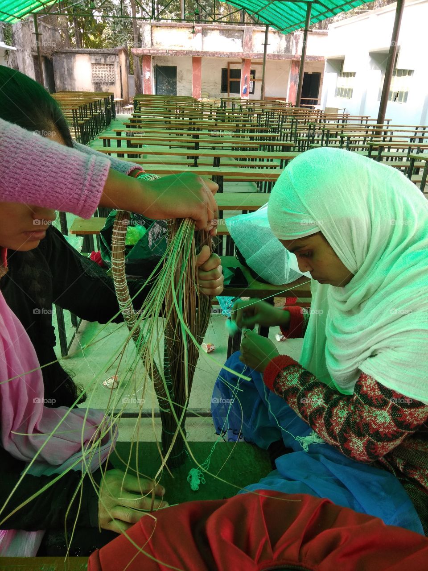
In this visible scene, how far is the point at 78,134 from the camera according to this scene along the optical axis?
770 centimetres

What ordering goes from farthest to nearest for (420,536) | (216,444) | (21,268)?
(216,444) → (21,268) → (420,536)

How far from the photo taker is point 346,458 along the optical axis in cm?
100

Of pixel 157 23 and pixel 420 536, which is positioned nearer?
pixel 420 536

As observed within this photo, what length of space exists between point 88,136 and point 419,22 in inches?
329

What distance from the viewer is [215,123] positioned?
646 centimetres

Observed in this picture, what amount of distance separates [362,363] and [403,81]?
1209 centimetres

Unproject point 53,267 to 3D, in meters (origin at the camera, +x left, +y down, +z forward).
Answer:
(0.50, -0.06, 1.20)

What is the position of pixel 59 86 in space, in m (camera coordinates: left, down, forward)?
(7.95, -10.25, 20.05)

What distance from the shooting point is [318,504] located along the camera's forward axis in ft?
2.21

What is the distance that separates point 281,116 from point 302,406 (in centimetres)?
895

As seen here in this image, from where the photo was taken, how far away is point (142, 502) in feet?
2.77

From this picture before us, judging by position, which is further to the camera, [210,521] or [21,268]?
[21,268]

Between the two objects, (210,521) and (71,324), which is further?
(71,324)

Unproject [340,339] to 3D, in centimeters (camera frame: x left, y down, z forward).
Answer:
(-36, 15, 109)

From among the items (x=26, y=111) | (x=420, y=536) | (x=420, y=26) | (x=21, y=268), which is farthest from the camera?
(x=420, y=26)

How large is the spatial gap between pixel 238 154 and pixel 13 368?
13.7 ft

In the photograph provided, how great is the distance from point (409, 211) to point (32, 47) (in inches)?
833

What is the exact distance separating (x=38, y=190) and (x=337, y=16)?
2367 centimetres

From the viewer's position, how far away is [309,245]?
1.02 m

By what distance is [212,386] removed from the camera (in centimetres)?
237

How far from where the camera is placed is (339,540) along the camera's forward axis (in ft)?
1.97

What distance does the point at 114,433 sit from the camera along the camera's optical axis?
0.93 m
